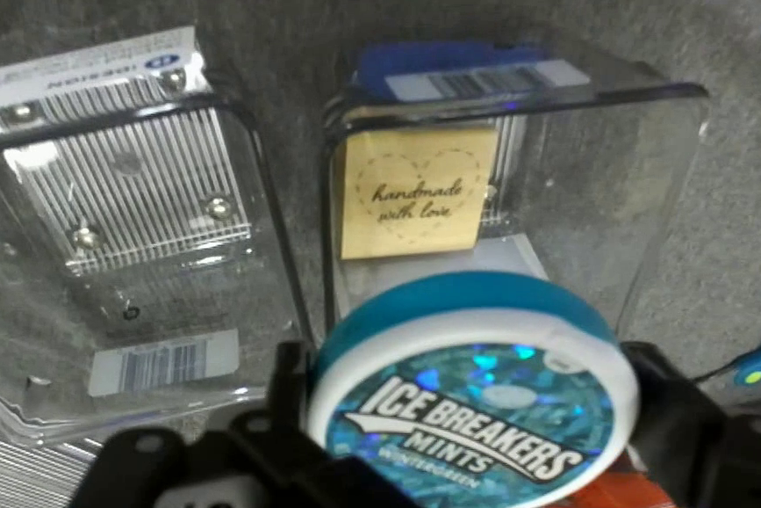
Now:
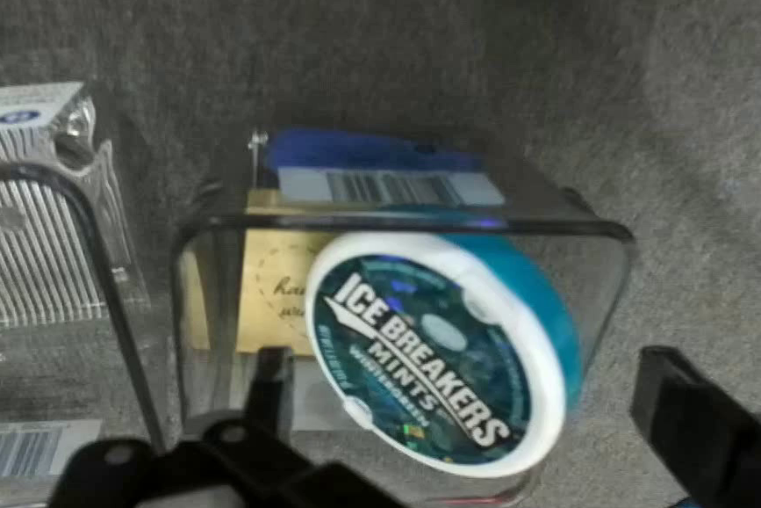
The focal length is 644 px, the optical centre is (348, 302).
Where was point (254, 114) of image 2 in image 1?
[337, 37]
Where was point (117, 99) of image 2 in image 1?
[218, 39]
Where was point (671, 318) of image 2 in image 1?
[722, 185]
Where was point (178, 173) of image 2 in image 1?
[273, 102]
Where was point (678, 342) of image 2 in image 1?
[729, 206]
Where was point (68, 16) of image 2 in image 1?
out of view
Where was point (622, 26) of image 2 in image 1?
out of view
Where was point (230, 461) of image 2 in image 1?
on the gripper
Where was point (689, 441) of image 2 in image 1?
on the gripper
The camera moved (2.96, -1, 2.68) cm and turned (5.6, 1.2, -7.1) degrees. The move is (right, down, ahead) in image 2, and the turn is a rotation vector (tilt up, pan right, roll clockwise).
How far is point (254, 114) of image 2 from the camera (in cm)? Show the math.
In image 1: (337, 37)
Lens distortion: small
Corrected for the turn = (337, 37) rotated by (-5.6, -1.2, 7.1) degrees = (352, 108)
Parallax in x = 352 - 254 = 98 px
Pixels from centre = 352 - 348 = 4 px
Depth = (focal length * move right - pixels from centre * move ahead) / parallax = (644 * 2.96 - 4 * 2.68) / 98 = (1906.24 - 10.72) / 98 = 1895.52 / 98 = 19.3 cm
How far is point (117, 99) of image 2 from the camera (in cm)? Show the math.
In image 1: (218, 39)
Lens distortion: small
Corrected for the turn = (218, 39) rotated by (-5.6, -1.2, 7.1) degrees = (237, 95)
Parallax in x = 237 - 117 = 120 px
Pixels from centre = 237 - 348 = -111 px
Depth = (focal length * move right - pixels from centre * move ahead) / parallax = (644 * 2.96 - (-111) * 2.68) / 120 = (1906.24 - (-297.48)) / 120 = 2203.72 / 120 = 18.4 cm
